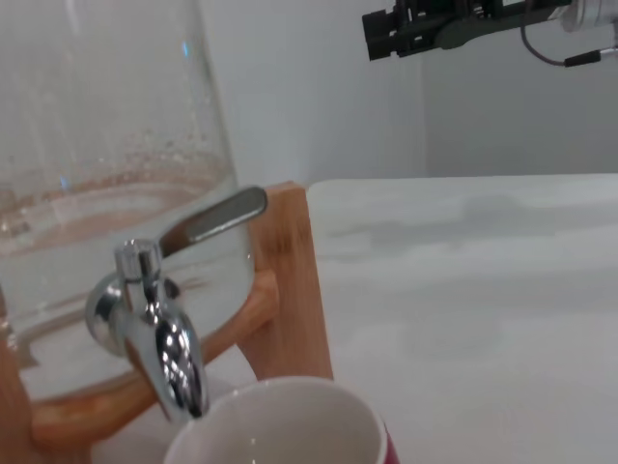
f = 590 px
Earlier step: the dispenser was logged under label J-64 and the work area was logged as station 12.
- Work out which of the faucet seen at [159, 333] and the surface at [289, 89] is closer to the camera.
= faucet seen at [159, 333]
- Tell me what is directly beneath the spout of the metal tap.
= A cup with a white interior is beneath the spout of the tap.
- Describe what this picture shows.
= A clear dispenser with a shiny metal tap sits in a wooden stand above a cup on a white surface, with part of a black robotic device at the upper right.
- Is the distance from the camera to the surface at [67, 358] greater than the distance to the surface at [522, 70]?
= no
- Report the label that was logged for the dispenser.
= The dispenser was logged under label J-64.
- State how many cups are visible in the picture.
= One cup.
